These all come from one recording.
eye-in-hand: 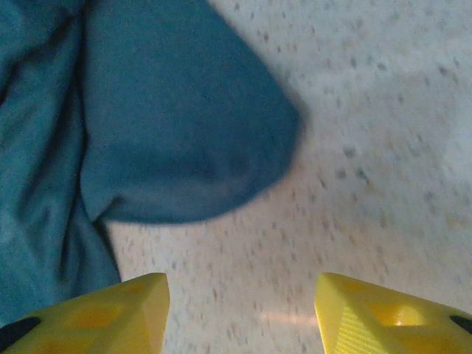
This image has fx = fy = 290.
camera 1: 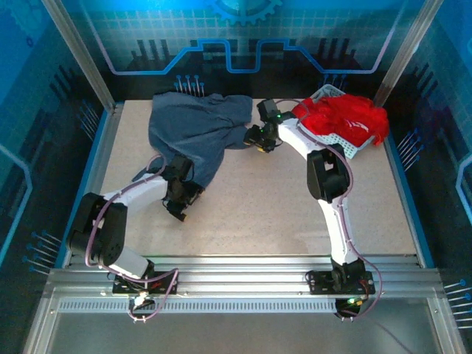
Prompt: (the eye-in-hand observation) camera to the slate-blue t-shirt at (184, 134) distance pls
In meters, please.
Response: 0.132 metres

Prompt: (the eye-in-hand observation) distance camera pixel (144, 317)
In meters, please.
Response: 0.072 metres

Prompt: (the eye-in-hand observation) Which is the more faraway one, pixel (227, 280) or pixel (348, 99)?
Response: pixel (227, 280)

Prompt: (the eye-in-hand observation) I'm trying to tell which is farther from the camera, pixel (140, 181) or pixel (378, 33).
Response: pixel (140, 181)

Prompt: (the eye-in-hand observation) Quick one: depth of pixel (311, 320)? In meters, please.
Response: 0.127 metres

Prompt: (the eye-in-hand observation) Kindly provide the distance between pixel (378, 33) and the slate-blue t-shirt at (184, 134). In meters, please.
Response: 0.084 metres

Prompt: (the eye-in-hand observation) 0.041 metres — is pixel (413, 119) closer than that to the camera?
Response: no

